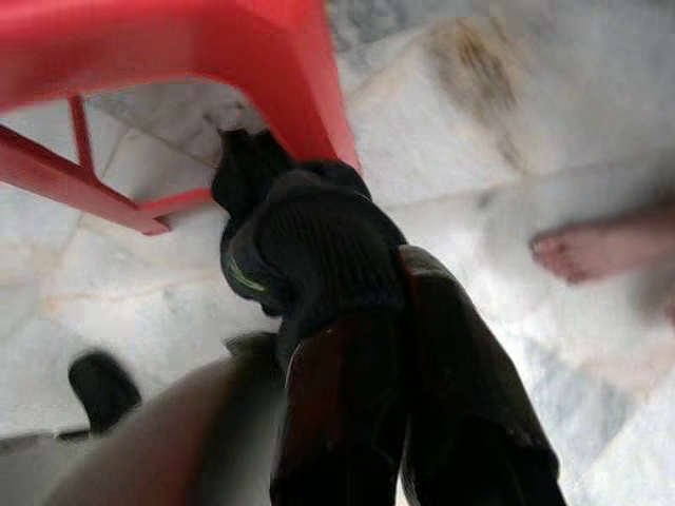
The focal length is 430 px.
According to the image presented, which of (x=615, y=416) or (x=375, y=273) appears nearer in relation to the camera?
(x=375, y=273)

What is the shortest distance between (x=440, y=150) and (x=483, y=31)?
185mm

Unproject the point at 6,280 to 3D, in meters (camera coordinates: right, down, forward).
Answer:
(-0.506, 0.050, 0.650)

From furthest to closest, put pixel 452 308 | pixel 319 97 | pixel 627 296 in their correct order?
1. pixel 627 296
2. pixel 319 97
3. pixel 452 308

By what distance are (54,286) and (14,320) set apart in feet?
0.270

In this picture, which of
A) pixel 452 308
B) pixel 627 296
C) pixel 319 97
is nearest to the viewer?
pixel 452 308

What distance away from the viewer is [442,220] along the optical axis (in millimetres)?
627

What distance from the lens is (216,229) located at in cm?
63.6

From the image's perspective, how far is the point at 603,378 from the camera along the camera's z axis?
0.621m

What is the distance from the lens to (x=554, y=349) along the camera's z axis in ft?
2.045

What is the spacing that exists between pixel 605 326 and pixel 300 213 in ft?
2.208

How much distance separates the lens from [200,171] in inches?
24.71

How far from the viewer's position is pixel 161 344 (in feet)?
2.096

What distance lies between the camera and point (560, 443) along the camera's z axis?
0.629m

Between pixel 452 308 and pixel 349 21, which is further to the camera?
pixel 349 21

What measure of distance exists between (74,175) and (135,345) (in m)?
0.348

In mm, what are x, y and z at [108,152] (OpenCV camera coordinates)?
(-347, -144, 643)

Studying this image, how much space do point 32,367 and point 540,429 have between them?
2.563 feet

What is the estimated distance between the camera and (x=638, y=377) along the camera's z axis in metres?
0.619

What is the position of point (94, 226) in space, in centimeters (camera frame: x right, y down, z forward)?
(-36.8, -3.3, 64.3)

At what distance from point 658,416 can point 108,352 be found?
2.675 feet

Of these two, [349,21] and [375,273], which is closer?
[375,273]

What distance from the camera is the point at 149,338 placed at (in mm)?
639
